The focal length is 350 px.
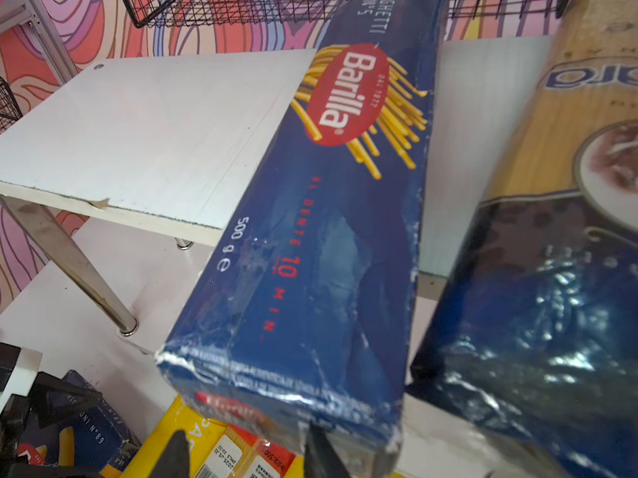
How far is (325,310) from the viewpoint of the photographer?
0.097m

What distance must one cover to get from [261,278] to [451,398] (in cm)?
5.7

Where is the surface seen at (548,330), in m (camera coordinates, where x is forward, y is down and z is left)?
(0.103, 0.022, -0.056)

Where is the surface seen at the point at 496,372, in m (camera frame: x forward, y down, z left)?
(0.098, 0.031, -0.042)

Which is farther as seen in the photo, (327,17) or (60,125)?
(327,17)

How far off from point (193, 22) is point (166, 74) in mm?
272

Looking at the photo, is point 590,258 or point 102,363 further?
point 102,363

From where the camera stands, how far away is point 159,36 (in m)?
0.560

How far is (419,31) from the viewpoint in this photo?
203 mm

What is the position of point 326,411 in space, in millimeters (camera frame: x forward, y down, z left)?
(82, 38, -1)

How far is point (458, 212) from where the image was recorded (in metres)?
0.172

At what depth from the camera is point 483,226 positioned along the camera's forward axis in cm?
13.1

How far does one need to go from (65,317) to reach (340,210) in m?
0.655

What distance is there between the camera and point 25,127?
0.915 ft

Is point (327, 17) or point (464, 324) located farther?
point (327, 17)

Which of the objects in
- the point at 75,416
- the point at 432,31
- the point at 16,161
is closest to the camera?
the point at 432,31

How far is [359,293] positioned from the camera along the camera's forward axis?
102 millimetres

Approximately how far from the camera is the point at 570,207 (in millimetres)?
127

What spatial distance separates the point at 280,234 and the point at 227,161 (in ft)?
0.382

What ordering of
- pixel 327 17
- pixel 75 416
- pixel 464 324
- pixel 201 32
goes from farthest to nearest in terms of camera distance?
pixel 201 32 > pixel 327 17 > pixel 75 416 > pixel 464 324

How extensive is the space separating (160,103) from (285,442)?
268mm

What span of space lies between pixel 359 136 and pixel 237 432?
1.264ft

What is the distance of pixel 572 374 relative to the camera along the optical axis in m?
0.096
